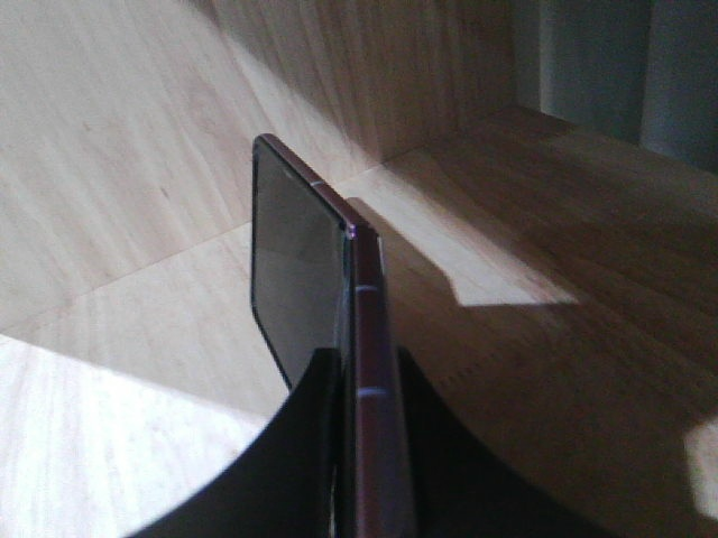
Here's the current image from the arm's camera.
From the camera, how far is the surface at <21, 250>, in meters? 0.258 m
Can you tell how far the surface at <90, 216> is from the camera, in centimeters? 26.4 cm
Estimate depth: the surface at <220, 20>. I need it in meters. 0.244 m
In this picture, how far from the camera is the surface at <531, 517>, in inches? 2.5 in
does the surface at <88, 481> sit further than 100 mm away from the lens Yep
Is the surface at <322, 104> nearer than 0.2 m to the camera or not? Nope
